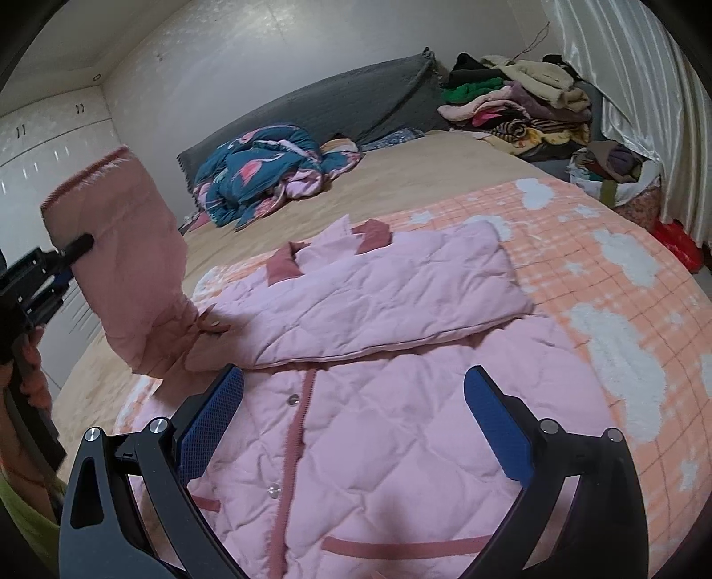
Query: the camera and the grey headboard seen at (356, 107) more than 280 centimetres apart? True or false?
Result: false
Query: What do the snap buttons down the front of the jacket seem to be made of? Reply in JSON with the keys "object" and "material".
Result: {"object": "snap buttons", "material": "metal"}
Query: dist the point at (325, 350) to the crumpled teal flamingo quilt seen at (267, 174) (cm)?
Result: about 101.9 centimetres
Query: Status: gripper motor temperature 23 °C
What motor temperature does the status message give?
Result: The gripper motor temperature is 23 °C.
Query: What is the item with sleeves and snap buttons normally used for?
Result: Keeping warm when worn
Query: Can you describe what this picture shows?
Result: A pink quilted jacket is laid out on a bed with one sleeve held up by a gripper, with a crumpled quilt and a pile of clothes further back.
